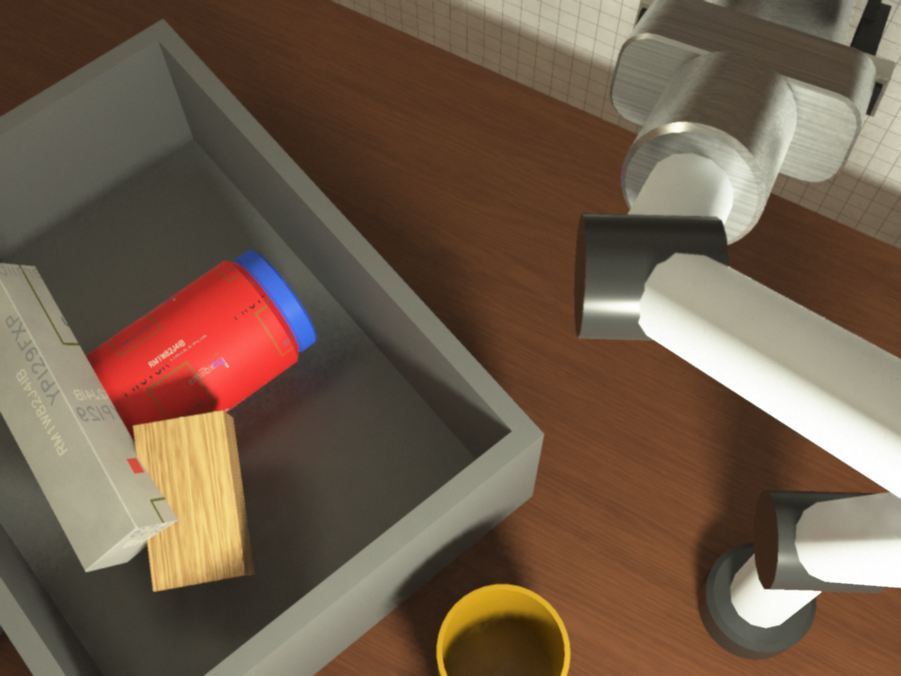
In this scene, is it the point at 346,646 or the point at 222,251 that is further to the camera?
the point at 222,251

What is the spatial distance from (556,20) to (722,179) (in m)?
0.525

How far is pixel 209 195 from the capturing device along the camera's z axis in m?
0.877

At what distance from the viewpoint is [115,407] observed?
0.717 meters

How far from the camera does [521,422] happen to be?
672mm

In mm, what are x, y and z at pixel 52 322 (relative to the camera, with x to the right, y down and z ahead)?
(-244, -9, 705)

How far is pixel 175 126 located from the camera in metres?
0.875

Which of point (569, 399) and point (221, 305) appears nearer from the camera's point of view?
point (221, 305)

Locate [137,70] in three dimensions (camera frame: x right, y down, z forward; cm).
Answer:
(-21.8, -18.6, 80.3)

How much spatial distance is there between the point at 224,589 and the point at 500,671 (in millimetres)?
186

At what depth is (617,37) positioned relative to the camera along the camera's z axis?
3.190 feet

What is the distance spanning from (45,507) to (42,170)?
9.29 inches

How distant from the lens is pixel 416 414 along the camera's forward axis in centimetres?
80.0

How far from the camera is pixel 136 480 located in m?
0.673

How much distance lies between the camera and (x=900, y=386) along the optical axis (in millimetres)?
377

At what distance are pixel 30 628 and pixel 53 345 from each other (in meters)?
0.169

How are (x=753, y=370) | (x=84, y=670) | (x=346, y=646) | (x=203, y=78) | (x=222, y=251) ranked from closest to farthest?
(x=753, y=370) → (x=84, y=670) → (x=346, y=646) → (x=203, y=78) → (x=222, y=251)

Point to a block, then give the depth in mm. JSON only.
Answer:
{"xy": [196, 500], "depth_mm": 682}
